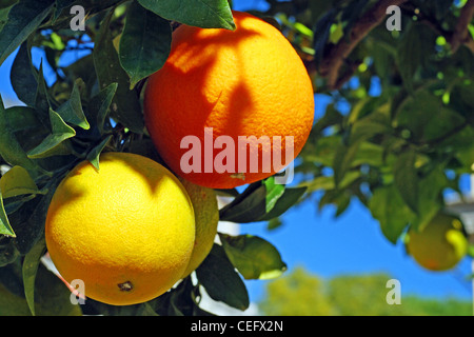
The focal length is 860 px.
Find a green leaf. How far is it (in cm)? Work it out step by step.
Position in the image: (119, 77)
Edge pixels: (101, 24), (137, 133)
Size in the image = √((137 - 101)² + (133 - 24)²) = 115 px
True size ≈ 5.9 cm
Distance = focal length × true size / size in the image = 860 × 5.9 / 115 = 44.1 cm
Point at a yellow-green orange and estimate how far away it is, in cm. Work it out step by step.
Position in the image: (121, 229)
Edge pixels: (76, 166), (165, 291)
Size in the image = √((165 - 76)² + (291 - 166)²) = 153 px
True size ≈ 7.2 cm
Distance = focal length × true size / size in the image = 860 × 7.2 / 153 = 40.5 cm
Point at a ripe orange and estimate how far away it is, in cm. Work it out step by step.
Position in the image: (229, 100)
Edge pixels: (155, 144), (298, 58)
Size in the image = √((298 - 155)² + (144 - 58)²) = 167 px
True size ≈ 8.1 cm
Distance = focal length × true size / size in the image = 860 × 8.1 / 167 = 41.7 cm
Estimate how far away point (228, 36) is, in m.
0.42
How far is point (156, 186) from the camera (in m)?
0.41
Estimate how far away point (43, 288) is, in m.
0.52
